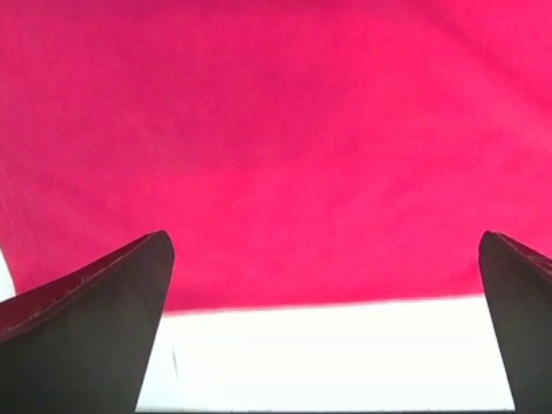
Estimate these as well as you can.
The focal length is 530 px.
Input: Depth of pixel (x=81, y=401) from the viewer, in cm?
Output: 10.4 cm
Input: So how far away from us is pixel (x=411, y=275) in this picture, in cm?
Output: 28.2 cm
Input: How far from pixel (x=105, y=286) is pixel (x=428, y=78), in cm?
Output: 16.9 cm
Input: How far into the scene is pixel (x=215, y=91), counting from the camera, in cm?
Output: 24.1 cm
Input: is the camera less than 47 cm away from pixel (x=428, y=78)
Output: yes
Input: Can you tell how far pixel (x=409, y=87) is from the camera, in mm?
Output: 229 mm
